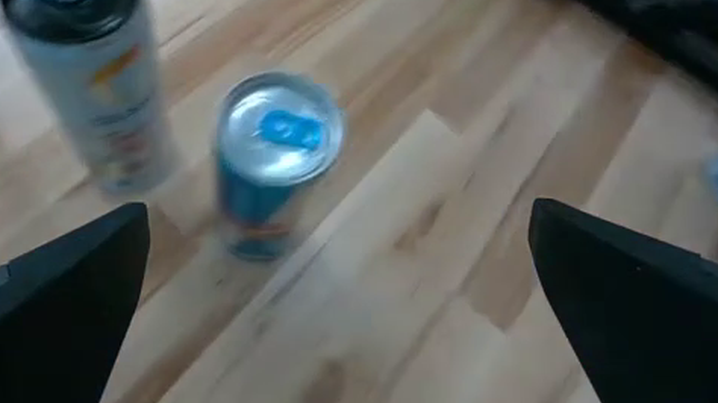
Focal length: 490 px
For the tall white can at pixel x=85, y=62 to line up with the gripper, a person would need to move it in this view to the right.
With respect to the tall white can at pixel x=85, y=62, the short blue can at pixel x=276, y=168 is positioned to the right in the frame.
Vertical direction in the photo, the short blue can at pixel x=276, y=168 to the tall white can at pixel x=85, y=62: up.
